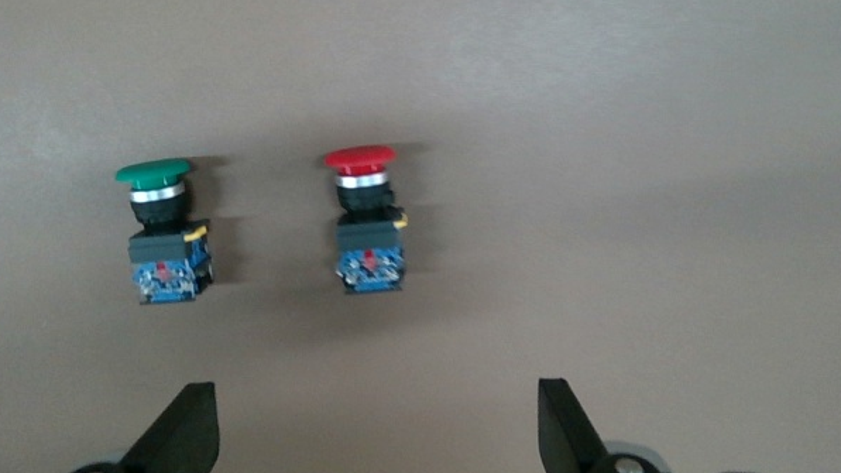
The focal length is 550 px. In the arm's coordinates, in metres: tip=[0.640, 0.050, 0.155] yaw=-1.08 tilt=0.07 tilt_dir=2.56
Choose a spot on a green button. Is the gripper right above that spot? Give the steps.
Green button: at (161, 174)
Where the gripper would land: (410, 249)
Error right in the picture ≈ -0.133 m
Error up in the picture ≈ 0.050 m
Picture right, in the arm's axes = (cos(yaw), sin(yaw)) = (cos(-1.08), sin(-1.08)) = (0.471, -0.882)
Picture up, in the arm's axes = (-sin(yaw), cos(yaw)) = (0.882, 0.471)
Move = error right × picture right + error up × picture up = -0.133 × (0.471, -0.882) + 0.050 × (0.882, 0.471) = (-0.019, 0.141) m
Target = tip + move = (0.640, 0.050) + (-0.019, 0.141) = (0.621, 0.191) m
Length of the move = √((-0.019)² + 0.141²) = 0.142 m
Lined up (within 0.02 m)? 0.142 ≥ 0.02, so no
